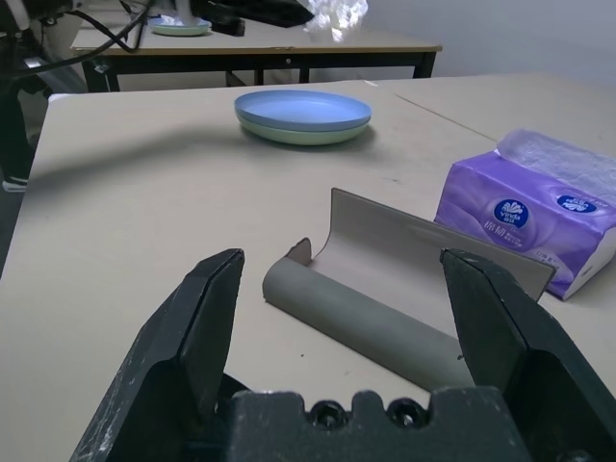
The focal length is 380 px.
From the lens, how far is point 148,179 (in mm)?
381

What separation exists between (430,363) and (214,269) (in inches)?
5.55

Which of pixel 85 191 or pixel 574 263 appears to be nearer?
pixel 574 263

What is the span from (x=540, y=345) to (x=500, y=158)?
0.29m

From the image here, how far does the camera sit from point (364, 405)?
6.2 cm

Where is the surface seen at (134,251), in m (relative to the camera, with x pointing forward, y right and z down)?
(0.284, -0.127, 0.015)

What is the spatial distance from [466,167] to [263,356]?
0.718ft

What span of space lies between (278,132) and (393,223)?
241 millimetres

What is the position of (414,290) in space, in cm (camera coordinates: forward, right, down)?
(27.2, 8.0, 4.2)

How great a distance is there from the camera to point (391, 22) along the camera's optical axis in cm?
189.7

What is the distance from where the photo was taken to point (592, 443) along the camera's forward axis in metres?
0.06

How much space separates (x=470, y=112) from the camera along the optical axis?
2.237ft

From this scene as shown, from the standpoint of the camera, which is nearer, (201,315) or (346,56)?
(201,315)

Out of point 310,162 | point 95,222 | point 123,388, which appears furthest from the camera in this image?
point 310,162

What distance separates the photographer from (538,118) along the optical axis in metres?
0.68

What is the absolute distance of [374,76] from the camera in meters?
1.75

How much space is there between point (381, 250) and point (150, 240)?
180 millimetres

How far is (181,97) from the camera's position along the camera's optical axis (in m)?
0.62

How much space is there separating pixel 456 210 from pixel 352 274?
113mm

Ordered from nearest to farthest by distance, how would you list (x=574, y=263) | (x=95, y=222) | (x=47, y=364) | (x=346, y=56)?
(x=47, y=364)
(x=574, y=263)
(x=95, y=222)
(x=346, y=56)

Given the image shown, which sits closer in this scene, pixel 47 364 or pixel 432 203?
pixel 47 364

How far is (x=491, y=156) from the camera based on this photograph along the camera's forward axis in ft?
1.07

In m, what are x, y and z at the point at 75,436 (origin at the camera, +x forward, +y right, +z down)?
(0.171, -0.103, 0.093)
